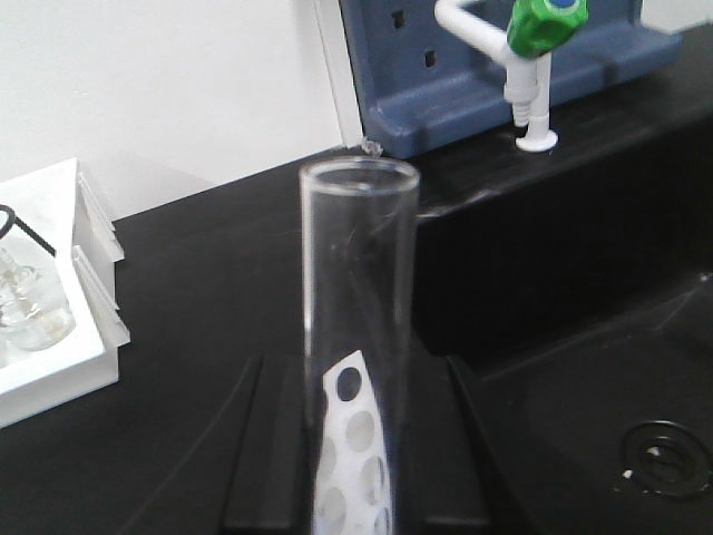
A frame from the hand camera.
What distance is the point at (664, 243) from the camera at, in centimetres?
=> Approx. 70.4 cm
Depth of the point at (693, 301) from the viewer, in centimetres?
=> Approx. 74.6 cm
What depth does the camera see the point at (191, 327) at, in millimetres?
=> Approx. 500 mm
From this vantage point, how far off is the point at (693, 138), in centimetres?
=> Approx. 62.6 cm
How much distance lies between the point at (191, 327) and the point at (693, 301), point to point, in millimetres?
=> Approx. 648 mm
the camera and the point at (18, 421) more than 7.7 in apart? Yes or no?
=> Yes
